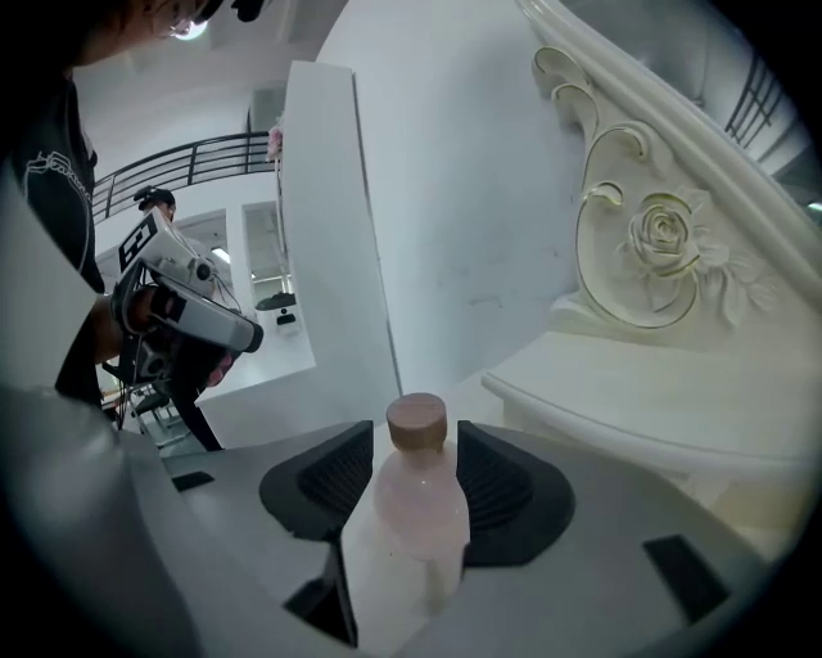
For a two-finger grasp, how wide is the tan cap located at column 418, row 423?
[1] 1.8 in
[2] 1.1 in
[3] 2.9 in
2

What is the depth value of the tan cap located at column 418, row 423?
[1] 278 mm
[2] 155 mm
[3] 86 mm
3

